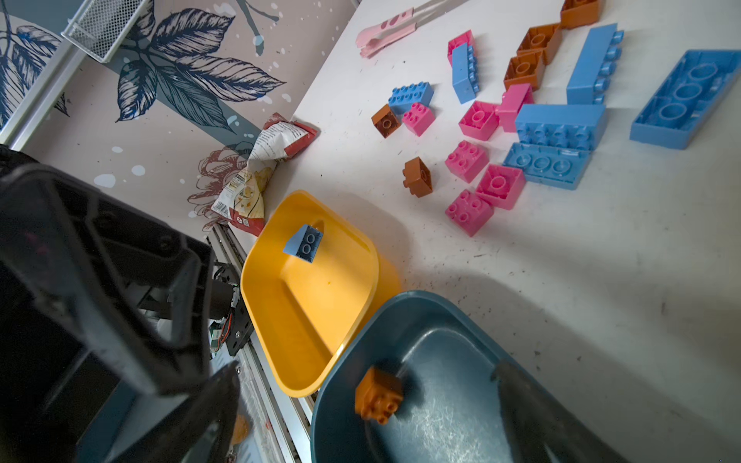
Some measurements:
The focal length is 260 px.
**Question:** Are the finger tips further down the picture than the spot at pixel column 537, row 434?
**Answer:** No

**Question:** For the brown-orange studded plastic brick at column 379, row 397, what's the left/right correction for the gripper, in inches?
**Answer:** Right: 0.4 in

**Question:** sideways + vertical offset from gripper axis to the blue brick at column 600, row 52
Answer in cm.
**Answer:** Right: 20.3 cm, up: 11.3 cm

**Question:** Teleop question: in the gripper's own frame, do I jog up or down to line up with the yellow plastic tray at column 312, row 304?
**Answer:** Down

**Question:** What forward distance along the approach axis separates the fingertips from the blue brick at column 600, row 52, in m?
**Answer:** 0.201 m

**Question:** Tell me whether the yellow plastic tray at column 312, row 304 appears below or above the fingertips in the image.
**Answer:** Above

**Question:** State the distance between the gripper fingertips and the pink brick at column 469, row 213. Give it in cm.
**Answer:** 19.9 cm

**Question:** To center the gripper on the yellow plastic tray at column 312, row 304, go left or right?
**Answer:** Left

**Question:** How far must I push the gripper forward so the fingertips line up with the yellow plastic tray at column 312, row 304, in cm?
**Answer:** 22.0 cm

